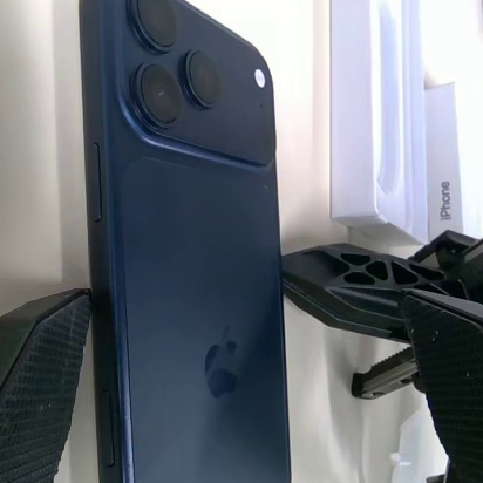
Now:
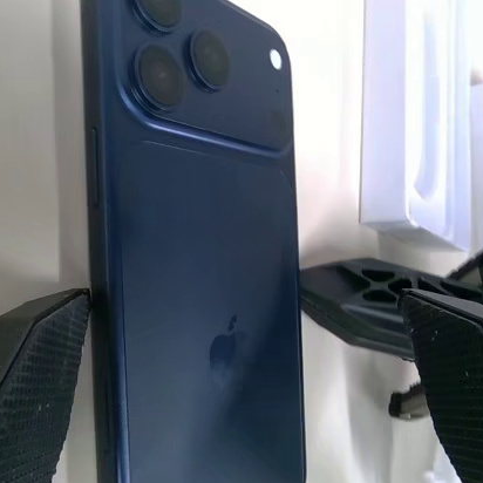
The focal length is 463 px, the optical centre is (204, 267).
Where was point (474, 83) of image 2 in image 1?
[427, 88]
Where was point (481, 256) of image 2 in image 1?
[438, 242]
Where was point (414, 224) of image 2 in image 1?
[382, 219]
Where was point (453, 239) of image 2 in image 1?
[412, 232]
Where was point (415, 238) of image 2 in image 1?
[380, 232]
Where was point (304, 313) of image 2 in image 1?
[286, 300]
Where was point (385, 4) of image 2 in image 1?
[349, 12]
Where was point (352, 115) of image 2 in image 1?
[322, 115]
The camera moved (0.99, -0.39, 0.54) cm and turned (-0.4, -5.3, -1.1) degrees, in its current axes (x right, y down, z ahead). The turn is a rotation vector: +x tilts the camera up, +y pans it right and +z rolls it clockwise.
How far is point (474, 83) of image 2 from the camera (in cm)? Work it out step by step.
In image 1: (427, 88)
Lens distortion: too large to triangulate
Depth ≈ 28.7 cm
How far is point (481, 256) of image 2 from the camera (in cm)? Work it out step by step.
In image 1: (438, 242)
Lens distortion: too large to triangulate
Depth ≈ 16.1 cm
